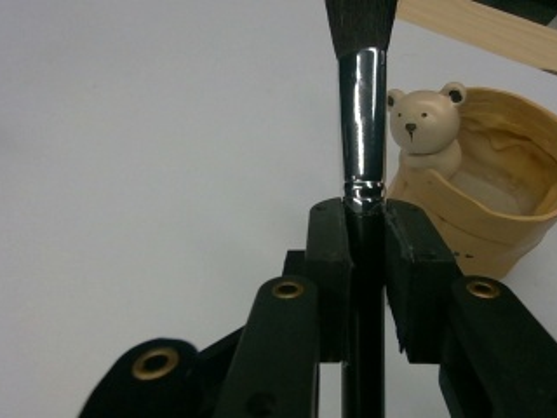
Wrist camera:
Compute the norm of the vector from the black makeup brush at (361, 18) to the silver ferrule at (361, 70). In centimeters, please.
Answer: 1.2 centimeters
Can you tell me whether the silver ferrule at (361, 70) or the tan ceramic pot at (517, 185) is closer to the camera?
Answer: the silver ferrule
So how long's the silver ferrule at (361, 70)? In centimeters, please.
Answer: 3.7 centimeters
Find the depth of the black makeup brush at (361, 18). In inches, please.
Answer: 3.4 inches
